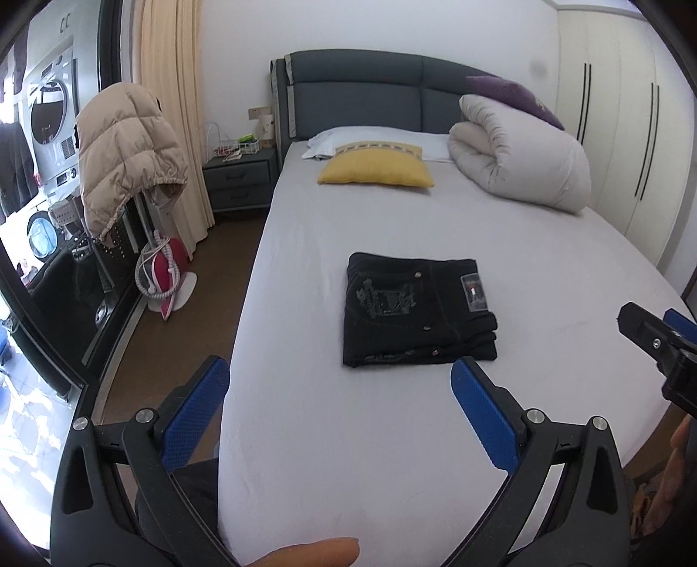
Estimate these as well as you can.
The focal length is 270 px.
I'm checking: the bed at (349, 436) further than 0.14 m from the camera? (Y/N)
Y
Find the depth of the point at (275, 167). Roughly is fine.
2.0 m
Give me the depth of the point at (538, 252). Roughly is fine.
0.7 m
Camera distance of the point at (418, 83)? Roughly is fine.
1.6 m
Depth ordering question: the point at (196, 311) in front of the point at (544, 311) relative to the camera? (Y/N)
N
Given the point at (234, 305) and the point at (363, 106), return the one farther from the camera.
the point at (363, 106)
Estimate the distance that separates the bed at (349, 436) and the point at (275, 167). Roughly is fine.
2.1 m
